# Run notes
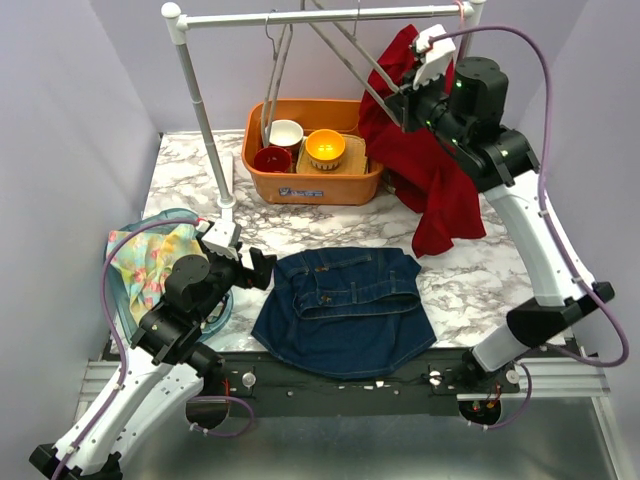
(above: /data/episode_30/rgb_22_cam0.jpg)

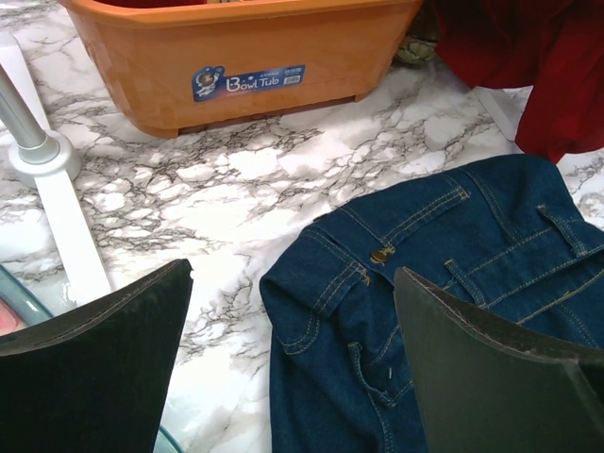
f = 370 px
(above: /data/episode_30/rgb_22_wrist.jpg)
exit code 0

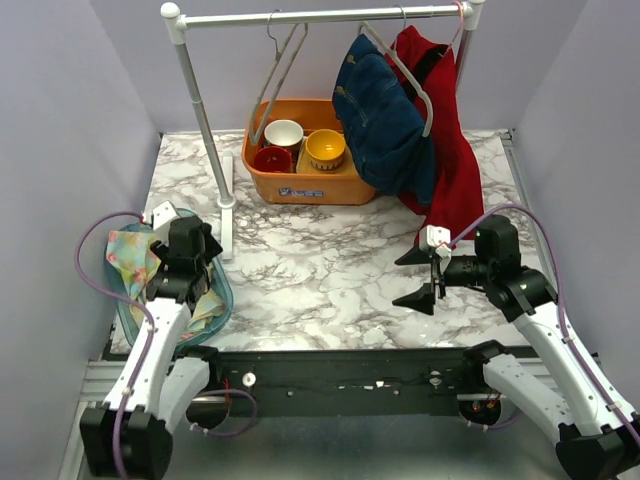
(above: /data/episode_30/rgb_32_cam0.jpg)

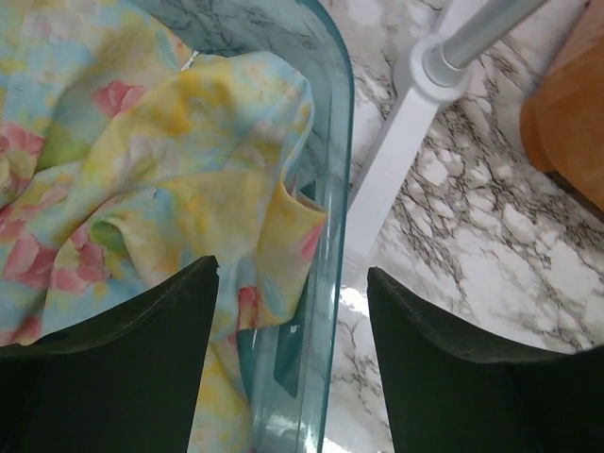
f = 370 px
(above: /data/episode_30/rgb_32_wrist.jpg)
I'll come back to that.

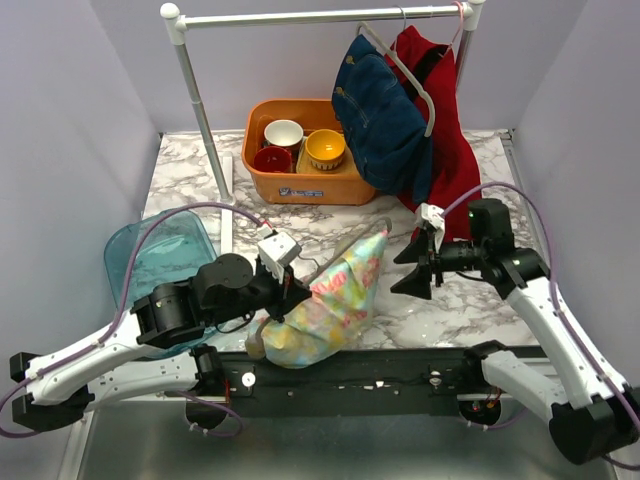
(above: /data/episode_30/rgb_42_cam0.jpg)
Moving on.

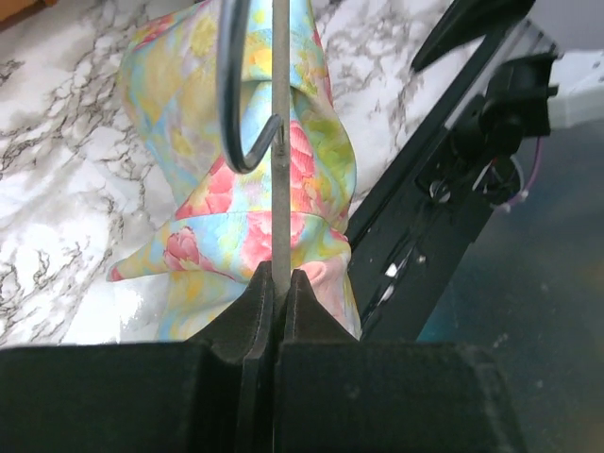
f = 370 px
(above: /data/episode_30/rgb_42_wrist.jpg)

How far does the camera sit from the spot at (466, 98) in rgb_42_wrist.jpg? about 55.4 centimeters
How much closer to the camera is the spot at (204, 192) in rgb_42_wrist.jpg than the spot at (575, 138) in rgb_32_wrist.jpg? 8.9 centimeters
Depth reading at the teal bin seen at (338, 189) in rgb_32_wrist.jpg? about 20.7 centimeters
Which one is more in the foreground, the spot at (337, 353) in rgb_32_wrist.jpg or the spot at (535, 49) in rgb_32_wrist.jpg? the spot at (337, 353) in rgb_32_wrist.jpg
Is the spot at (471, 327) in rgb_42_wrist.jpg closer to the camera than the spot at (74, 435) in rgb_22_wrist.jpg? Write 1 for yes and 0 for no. 0
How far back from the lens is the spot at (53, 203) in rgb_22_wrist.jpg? about 35.1 centimeters
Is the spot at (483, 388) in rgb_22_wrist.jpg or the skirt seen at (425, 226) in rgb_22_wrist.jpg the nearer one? the spot at (483, 388) in rgb_22_wrist.jpg
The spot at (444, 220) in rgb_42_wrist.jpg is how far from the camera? about 48.4 centimeters
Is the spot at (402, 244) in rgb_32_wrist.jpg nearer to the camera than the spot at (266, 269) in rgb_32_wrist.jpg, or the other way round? the spot at (266, 269) in rgb_32_wrist.jpg
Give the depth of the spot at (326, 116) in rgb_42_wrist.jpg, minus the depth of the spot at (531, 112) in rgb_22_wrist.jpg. -23.0 centimeters
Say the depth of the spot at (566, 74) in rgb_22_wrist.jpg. about 37.9 centimeters
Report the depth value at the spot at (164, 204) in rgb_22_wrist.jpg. about 39.2 centimeters
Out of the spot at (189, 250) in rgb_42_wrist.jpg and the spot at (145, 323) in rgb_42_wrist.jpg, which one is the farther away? the spot at (145, 323) in rgb_42_wrist.jpg
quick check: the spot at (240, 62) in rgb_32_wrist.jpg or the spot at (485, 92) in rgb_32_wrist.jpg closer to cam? the spot at (240, 62) in rgb_32_wrist.jpg
